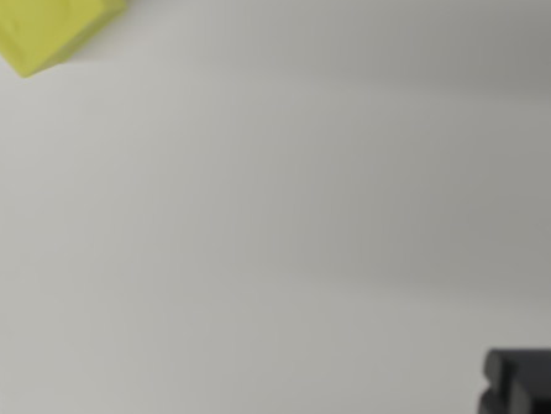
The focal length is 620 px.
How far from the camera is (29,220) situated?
0.367 m

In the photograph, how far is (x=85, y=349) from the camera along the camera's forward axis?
0.393 m

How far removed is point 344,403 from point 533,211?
165 millimetres

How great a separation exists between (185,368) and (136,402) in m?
0.042

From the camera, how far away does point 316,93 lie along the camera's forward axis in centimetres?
34.4

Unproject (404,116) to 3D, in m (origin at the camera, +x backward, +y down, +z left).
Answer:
(-0.349, -0.050, -0.071)

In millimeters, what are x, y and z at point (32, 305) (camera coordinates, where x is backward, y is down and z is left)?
(-384, 61, 151)

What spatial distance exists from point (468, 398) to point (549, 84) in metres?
0.197

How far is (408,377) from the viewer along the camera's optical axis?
1.314 ft

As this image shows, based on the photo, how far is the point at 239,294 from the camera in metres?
0.382

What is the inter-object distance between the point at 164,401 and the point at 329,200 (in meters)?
0.170

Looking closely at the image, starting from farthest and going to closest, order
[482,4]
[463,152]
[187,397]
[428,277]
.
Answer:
[187,397] > [428,277] > [463,152] > [482,4]

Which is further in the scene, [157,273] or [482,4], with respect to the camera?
[157,273]

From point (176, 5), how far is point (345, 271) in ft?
0.591

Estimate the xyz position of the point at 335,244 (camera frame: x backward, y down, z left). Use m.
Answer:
(-0.372, 0.022, -0.035)

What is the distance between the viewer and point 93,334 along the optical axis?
15.37 inches

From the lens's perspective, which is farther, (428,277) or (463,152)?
(428,277)

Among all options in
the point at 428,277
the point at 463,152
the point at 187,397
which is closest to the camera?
the point at 463,152

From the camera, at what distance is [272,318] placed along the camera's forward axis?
1.270ft

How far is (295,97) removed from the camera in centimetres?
34.5

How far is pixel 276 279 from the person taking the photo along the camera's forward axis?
1.244ft

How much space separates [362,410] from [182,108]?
223mm

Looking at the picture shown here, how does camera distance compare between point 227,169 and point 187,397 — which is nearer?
point 227,169
